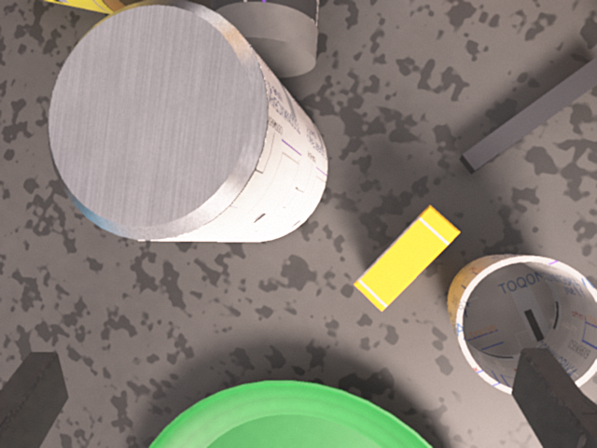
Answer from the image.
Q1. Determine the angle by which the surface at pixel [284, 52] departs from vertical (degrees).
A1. 0 deg

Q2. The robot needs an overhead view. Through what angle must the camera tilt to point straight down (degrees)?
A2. 13 deg

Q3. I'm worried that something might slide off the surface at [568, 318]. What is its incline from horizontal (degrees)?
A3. 89 deg

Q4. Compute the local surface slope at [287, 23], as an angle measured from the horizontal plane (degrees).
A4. 42 deg

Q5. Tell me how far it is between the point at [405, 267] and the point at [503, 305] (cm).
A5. 6.5 cm

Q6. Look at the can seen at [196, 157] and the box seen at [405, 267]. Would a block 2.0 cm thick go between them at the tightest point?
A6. yes

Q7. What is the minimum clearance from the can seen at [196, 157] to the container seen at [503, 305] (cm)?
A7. 7.3 cm

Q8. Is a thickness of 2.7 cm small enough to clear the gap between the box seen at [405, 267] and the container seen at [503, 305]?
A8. no

